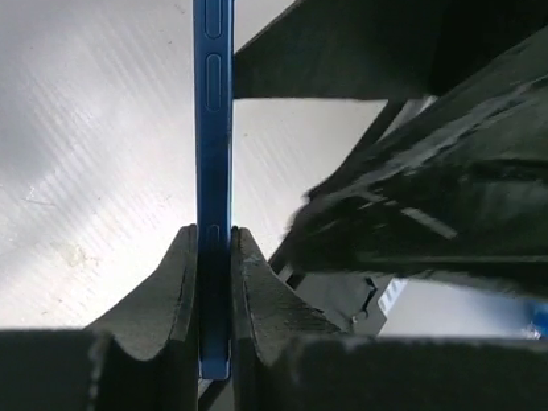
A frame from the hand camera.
1. Work out how far the phone at (213, 52) is from the camera's viewpoint. A rough figure will do. Tell me briefly.
About 10 cm.
2. Seen from the camera, which is farther off, the spot at pixel (412, 60) or the spot at pixel (421, 255)? Tell me briefly.
The spot at pixel (412, 60) is further away.
3. Compare the spot at pixel (351, 324) with the spot at pixel (93, 151): which one is closer to the camera? Tell me briefly.
The spot at pixel (93, 151) is closer to the camera.
4. The spot at pixel (333, 210): more than 6 cm from the lens or not?
yes
5. Estimate the real-world distance between the spot at pixel (333, 210) and the spot at pixel (93, 151). A rough figure will do. Tell me briefly.
Approximately 17 cm.
